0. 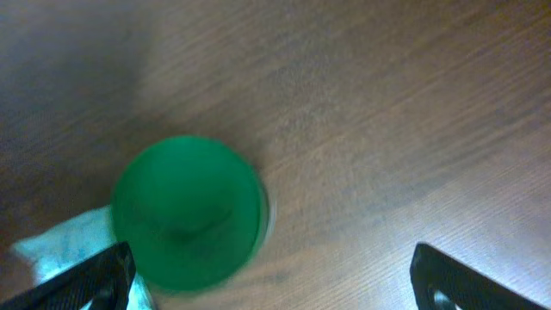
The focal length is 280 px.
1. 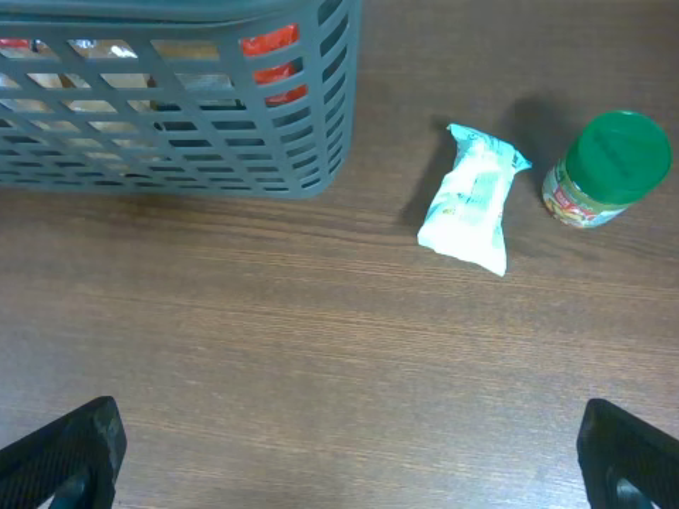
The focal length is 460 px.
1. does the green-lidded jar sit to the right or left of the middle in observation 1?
right
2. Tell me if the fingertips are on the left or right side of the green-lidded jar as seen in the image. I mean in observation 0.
right
